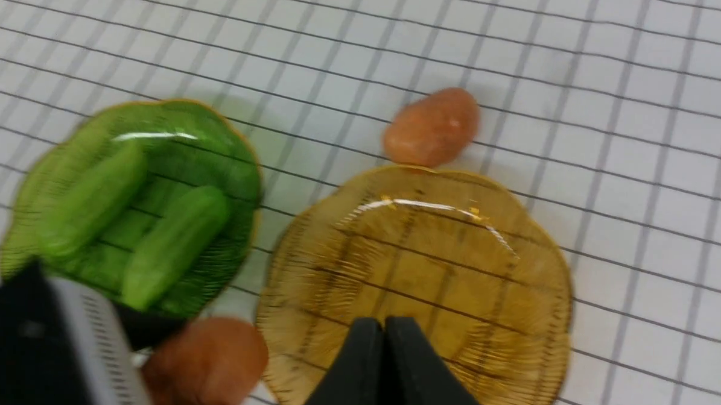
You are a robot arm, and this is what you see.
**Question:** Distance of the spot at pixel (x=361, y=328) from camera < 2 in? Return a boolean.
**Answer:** false

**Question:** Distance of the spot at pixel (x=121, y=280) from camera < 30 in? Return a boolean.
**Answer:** true

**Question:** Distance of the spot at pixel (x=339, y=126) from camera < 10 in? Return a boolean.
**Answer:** false

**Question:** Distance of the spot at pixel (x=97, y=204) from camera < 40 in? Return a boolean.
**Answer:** true

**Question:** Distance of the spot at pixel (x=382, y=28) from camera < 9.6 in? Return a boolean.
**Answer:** false

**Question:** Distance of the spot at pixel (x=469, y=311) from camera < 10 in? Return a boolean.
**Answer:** false

